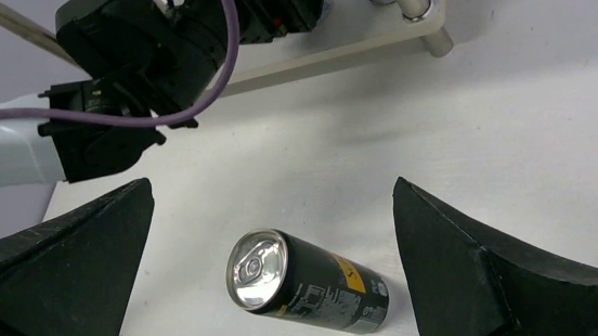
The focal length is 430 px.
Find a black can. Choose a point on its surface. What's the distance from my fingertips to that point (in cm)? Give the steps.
Where the fingertips would meet: pixel (271, 188), depth: about 14.9 cm
Black can: pixel (283, 278), depth: about 26.5 cm
Ahead = object depth - fingertip depth = 26.5 - 14.9 = 11.6 cm
Right of the fingertips: about 0.3 cm
Down from the fingertips: about 7.0 cm
Distance = sqrt(ahead^2 + right^2 + down^2) = sqrt(11.6^2 + 0.3^2 + 7.0^2) = 13.6 cm
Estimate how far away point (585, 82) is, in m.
0.34
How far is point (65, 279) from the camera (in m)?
0.10
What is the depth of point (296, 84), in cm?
54.7
